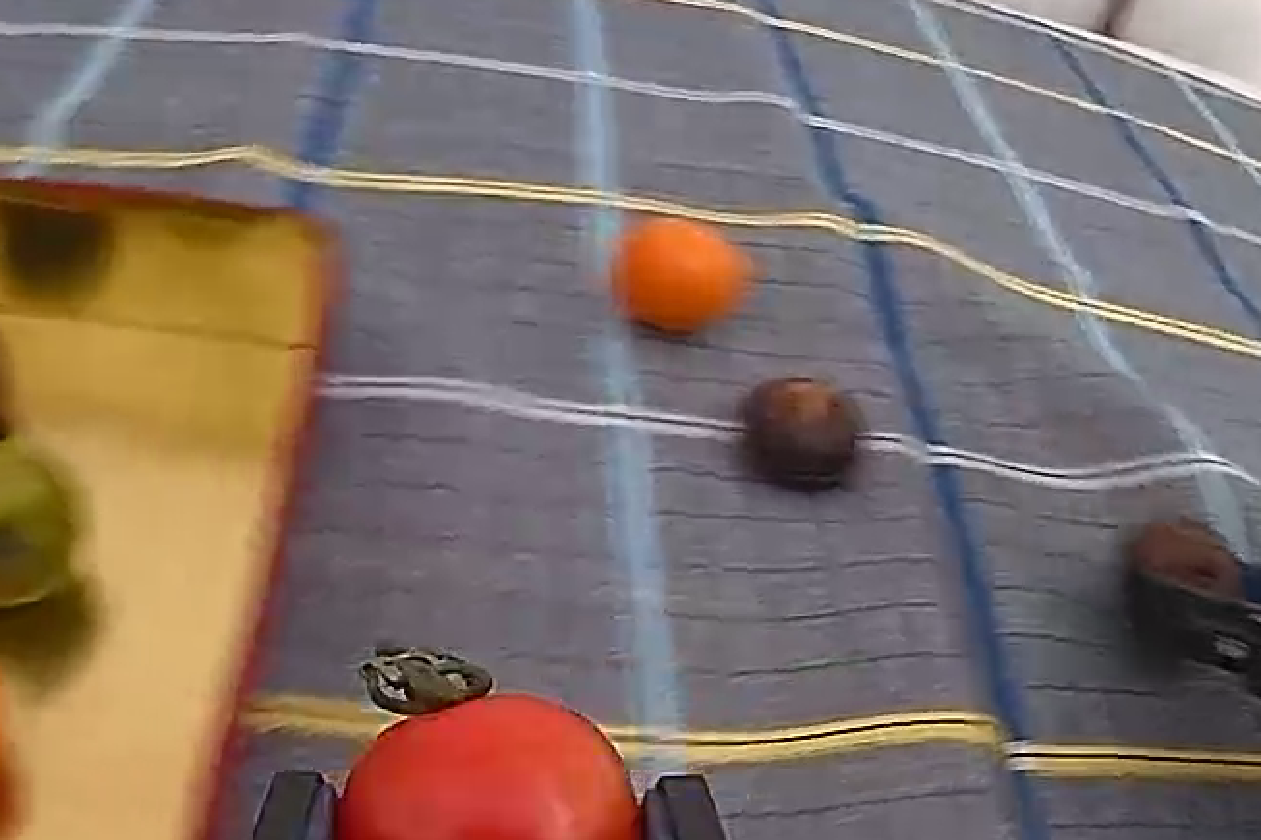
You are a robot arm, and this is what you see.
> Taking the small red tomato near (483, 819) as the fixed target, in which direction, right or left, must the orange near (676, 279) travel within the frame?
left
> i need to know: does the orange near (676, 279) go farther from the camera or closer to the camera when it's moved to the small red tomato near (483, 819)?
closer
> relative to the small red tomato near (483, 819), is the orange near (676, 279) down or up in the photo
up
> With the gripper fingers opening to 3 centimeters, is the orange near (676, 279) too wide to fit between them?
yes
